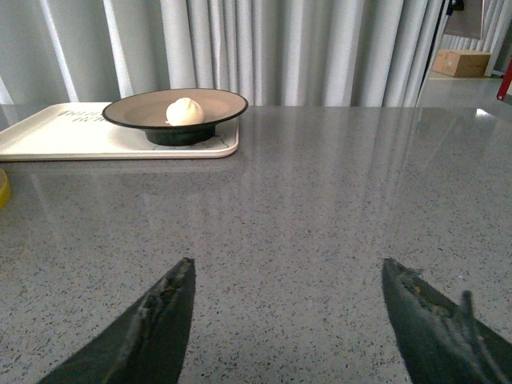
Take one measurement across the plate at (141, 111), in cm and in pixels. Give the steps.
True span: about 18.7 cm
Edges: (110, 121), (242, 113)
Span in pixels = sqrt((242 - 110)^2 + (121 - 113)^2) = 132 px
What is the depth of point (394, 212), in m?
0.34
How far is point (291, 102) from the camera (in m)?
0.72
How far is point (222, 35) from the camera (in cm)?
63.8
